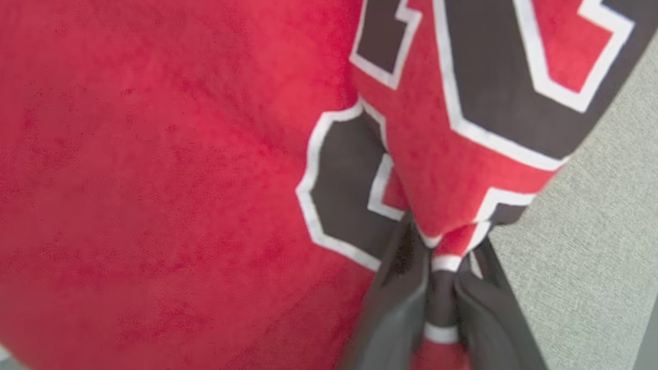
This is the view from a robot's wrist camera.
I want to know how far the spot at (x=560, y=248) is from the camera. Tell me briefly.
The spot at (x=560, y=248) sits about 0.220 m away.

Give me the direct distance from the spot at (x=574, y=314) to the spot at (x=632, y=123). Tell me briefly.
0.122 m or so.

How far away does the spot at (x=626, y=292) sit from the point where this was shot? Tell me briefly.
Maybe 0.235 m.

Along the viewing direction, how far away is the spot at (x=657, y=238)? Tell me briefly.
The spot at (x=657, y=238) sits about 0.245 m away.

Between the spot at (x=626, y=292) and the spot at (x=576, y=329), what's the distance? Tell me briefly.
0.047 m

What's the depth of the spot at (x=632, y=123) in this frame? Tell me briefly.
Close to 0.237 m.

